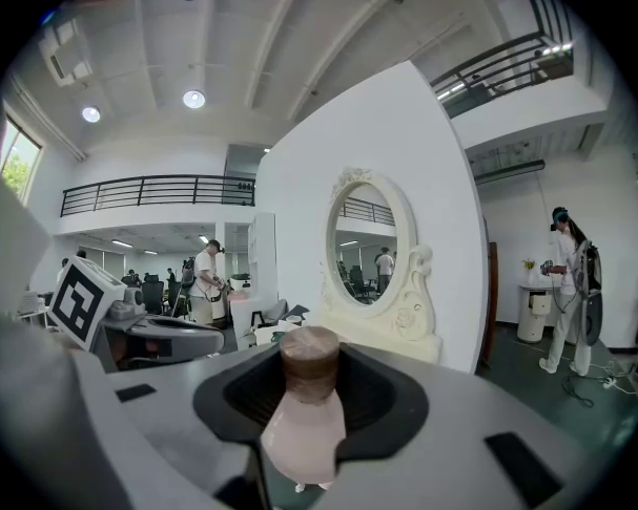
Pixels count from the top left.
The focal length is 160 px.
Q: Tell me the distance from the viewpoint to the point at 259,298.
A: 182.2 cm
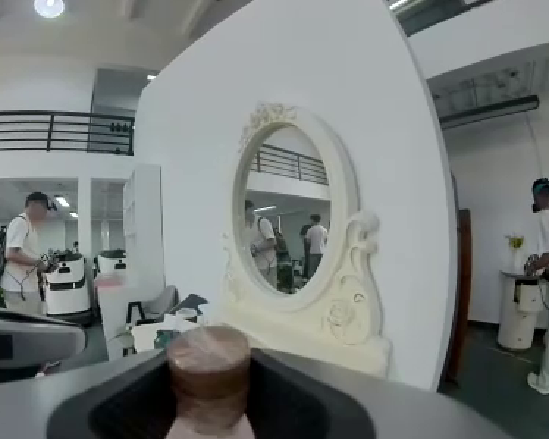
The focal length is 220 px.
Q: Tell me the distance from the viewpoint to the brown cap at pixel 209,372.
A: 6.7 cm
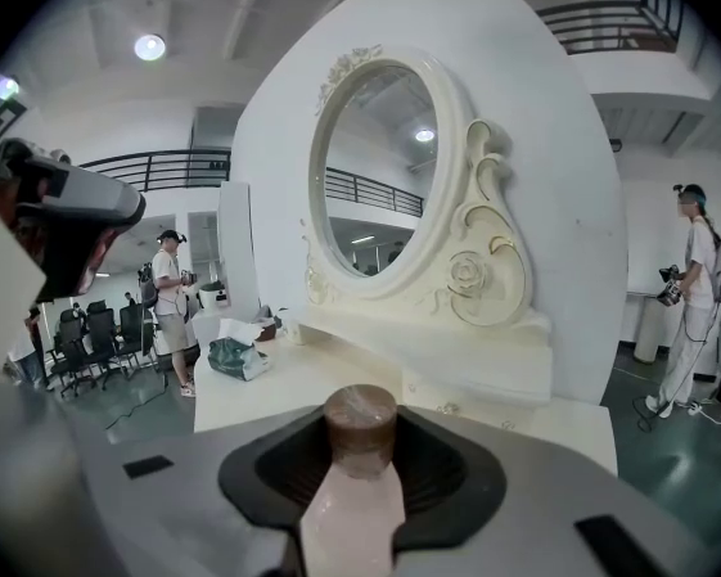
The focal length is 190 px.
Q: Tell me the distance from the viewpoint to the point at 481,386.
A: 15.1 cm
